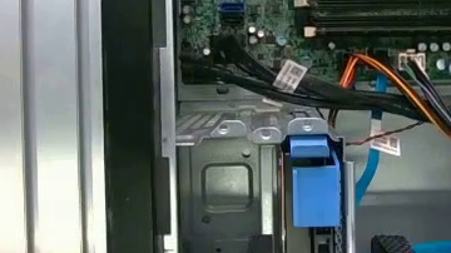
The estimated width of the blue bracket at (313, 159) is 2.1 cm.
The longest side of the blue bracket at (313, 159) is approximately 4.0 cm.
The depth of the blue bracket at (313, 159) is 21.9 cm.
